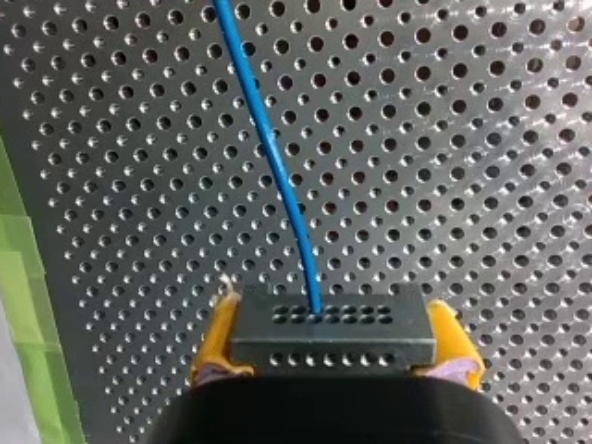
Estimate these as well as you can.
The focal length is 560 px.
Measure the straight-line distance from the perforated table at x=530, y=139 to point x=148, y=313. Give it in inches.
11.3
Give me the range from the camera to the perforated table at x=530, y=139. Give it in inches.
12.7
Distance of point x=300, y=61 from the lens, in inches?
13.0
How far are point x=300, y=61 and point x=513, y=160 from each other, in inches?
5.4
Depth estimate for point x=202, y=154, please. Give it in inches.
14.3
Depth to point x=568, y=226, please. Give it in inches.
13.2
Depth ordering question: point x=226, y=252 in front of point x=513, y=160 relative to the camera?
Nope.
How far away does point x=156, y=213 sit from the point where this was shot, in inches?
15.2
